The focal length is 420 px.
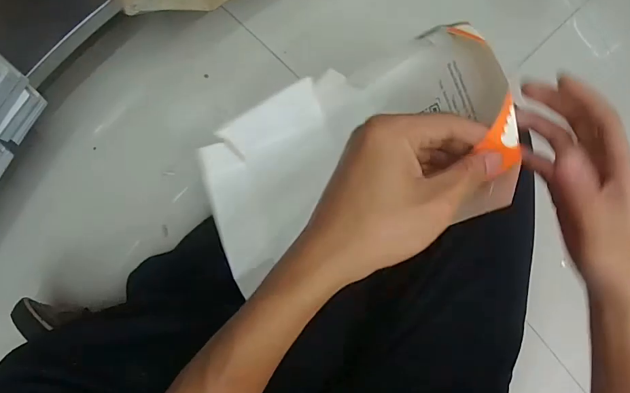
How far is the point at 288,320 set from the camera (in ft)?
0.743

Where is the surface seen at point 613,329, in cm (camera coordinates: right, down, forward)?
(21.5, 8.9, 23.3)

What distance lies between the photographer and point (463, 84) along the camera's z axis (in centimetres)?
28.0

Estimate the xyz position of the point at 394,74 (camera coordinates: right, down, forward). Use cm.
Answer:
(6.1, -10.2, 32.8)

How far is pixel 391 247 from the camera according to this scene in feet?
0.707

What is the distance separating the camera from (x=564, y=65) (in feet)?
3.059

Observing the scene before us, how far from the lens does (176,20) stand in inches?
20.90

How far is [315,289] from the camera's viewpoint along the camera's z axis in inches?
8.59

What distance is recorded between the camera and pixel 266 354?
0.792 feet

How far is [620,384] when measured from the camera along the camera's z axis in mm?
230

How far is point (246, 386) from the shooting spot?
0.249 meters
